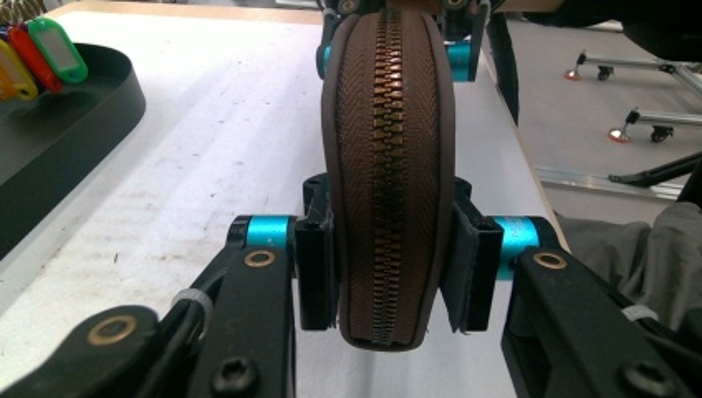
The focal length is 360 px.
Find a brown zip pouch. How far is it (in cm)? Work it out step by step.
Position in the image: (388, 118)
Edge pixels: (330, 179), (452, 179)
Size in the image = 452 - 330 = 122 px
Actual size: about 2.7 cm
Depth = focal length * actual size / size in the image = 360 * 2.7 / 122 = 8.0 cm
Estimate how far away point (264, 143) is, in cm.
25.4
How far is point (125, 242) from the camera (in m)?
0.187
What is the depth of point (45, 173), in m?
0.195
